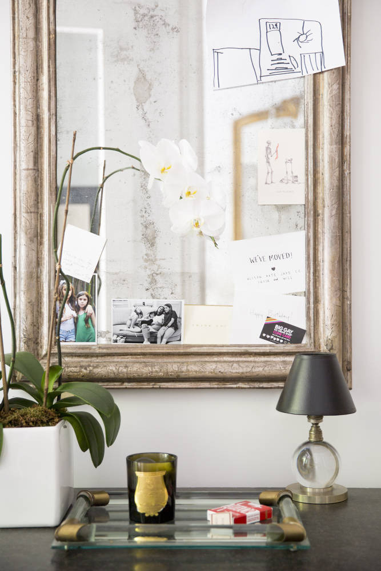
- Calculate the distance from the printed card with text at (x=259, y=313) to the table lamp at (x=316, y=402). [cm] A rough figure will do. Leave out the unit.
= 24
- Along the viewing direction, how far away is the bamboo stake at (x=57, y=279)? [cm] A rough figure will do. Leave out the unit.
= 142
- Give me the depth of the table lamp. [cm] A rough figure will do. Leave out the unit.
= 143
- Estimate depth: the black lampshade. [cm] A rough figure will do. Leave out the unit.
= 144
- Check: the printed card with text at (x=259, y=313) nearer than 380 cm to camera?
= Yep
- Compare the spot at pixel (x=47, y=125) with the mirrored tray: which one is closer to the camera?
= mirrored tray
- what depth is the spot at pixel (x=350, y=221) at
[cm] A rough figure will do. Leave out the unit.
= 161
